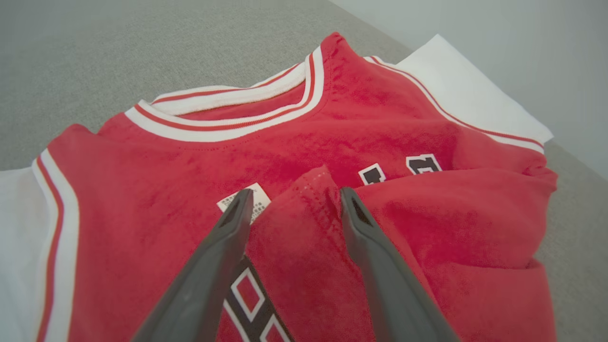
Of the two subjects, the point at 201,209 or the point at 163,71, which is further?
the point at 163,71

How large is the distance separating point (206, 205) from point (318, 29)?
24.4 centimetres

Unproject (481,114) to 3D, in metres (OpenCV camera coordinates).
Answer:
(0.146, -0.062, 0.190)

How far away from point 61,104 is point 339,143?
0.21 m

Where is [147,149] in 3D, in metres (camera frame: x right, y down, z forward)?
(-0.103, -0.025, 0.147)

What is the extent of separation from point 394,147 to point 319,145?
5.1 cm

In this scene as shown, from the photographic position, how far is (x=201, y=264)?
0.229ft

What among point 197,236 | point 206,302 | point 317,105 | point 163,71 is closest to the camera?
point 206,302

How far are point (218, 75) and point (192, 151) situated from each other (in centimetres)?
9.9

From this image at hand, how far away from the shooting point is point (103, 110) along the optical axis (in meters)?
0.18

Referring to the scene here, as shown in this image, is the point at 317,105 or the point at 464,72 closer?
the point at 317,105

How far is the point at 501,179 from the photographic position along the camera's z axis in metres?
0.14

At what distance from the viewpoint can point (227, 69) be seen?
0.21 meters

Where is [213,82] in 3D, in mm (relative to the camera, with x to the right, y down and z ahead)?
(-84, -95, 205)

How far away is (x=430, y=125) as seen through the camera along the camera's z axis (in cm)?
16.1

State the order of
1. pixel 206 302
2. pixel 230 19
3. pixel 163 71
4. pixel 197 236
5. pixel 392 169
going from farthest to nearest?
pixel 230 19 > pixel 163 71 > pixel 392 169 > pixel 197 236 > pixel 206 302

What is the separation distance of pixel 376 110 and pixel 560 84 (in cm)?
29.9

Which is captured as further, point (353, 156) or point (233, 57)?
point (233, 57)

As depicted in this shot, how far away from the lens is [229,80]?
0.20 metres

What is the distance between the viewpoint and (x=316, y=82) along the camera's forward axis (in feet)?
0.61

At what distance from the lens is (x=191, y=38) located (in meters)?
0.24

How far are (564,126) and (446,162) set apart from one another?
0.14 metres

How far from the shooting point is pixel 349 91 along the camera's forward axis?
183mm
